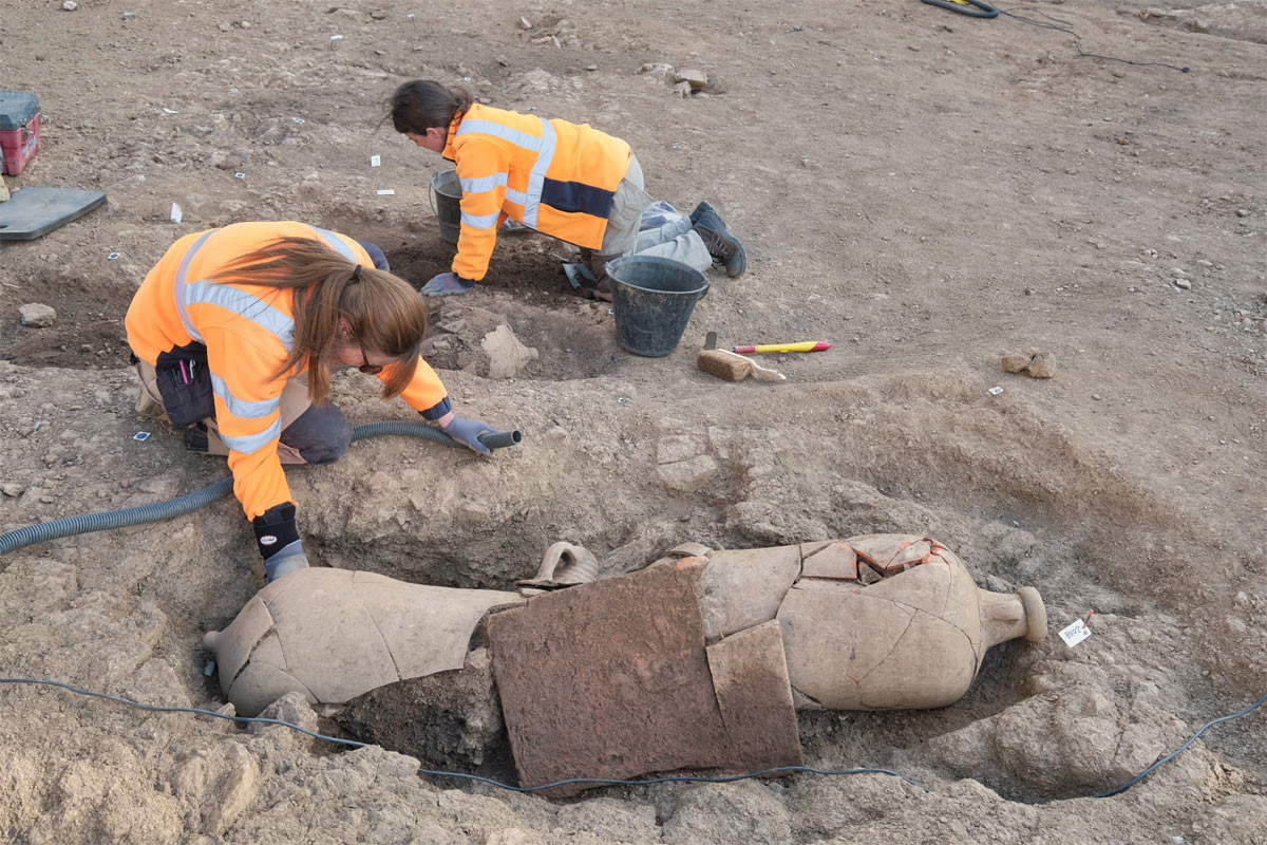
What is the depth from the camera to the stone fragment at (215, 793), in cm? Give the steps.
Opposite edges: (182, 802), (257, 757)
Real span across the view ≈ 22.5 cm
Span in the image = sqrt((257 - 182)^2 + (802 - 757)^2) = 87 px
Focal length ≈ 900 px
Distance = focal length * real span / span in the image = 900 * 22.5 / 87 = 232.8 cm
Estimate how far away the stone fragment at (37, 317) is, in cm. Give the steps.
Opposite edges: (18, 316), (57, 314)
Real span across the view ≈ 19.3 cm
Span in the image = sqrt((57 - 18)^2 + (316 - 314)^2) = 39 px
Distance = focal length * real span / span in the image = 900 * 19.3 / 39 = 445.4 cm
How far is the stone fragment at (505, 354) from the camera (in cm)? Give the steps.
Opposite edges: (488, 377), (524, 344)
Real span across the view ≈ 24.5 cm
Span in the image = sqrt((524 - 488)^2 + (377 - 344)^2) = 49 px
Distance = focal length * real span / span in the image = 900 * 24.5 / 49 = 450.0 cm
